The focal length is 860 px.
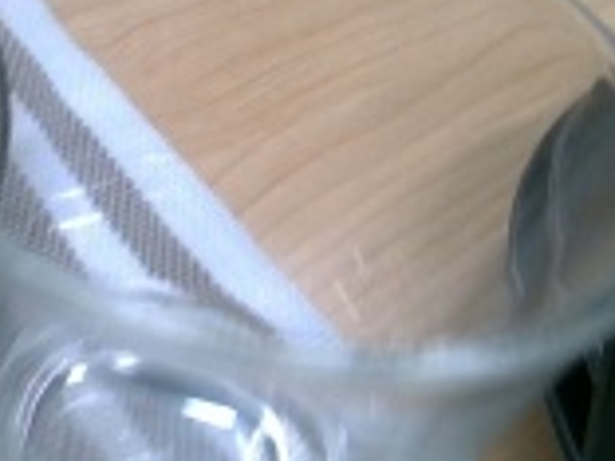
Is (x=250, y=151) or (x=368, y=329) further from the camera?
(x=250, y=151)

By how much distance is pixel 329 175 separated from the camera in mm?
208

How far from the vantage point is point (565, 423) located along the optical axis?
0.403ft

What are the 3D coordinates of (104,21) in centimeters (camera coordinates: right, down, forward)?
(-5.5, -5.7, 23.0)

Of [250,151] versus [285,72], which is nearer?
[250,151]

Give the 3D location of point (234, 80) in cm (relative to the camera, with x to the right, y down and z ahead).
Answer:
(-1.9, -3.8, 22.6)

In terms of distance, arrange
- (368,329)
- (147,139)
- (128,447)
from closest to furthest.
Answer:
(128,447) < (368,329) < (147,139)

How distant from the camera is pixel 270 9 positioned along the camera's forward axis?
0.832 ft

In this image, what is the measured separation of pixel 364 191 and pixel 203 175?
38 mm

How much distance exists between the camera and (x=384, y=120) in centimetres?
23.0

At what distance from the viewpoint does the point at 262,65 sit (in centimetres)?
23.4

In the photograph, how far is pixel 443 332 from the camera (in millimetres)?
182

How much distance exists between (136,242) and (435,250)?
6.6 centimetres

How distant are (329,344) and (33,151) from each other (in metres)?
0.078

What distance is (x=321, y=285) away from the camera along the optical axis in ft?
0.597

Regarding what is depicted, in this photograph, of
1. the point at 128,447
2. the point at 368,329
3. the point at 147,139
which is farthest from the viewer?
the point at 147,139

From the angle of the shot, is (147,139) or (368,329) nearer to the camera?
(368,329)

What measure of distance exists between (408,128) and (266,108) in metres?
0.036

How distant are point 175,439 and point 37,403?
0.080ft

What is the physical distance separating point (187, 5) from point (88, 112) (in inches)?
2.31

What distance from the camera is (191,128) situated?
208mm

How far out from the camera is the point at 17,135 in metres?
0.189

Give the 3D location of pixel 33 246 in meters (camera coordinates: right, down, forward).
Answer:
(-0.055, 0.003, 0.167)
